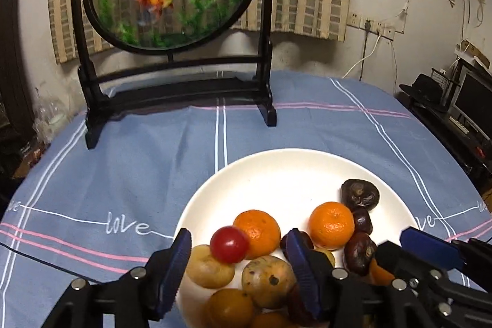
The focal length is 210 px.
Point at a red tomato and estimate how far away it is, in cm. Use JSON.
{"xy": [229, 244], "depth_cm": 14.8}
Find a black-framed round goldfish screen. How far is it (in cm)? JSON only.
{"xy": [169, 2], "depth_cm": 25.2}
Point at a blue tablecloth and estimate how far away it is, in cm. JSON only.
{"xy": [134, 172], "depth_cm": 26.8}
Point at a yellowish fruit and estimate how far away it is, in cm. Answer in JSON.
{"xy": [208, 267], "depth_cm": 15.0}
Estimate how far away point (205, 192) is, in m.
0.21
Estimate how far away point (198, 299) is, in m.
0.15
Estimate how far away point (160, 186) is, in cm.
25.5
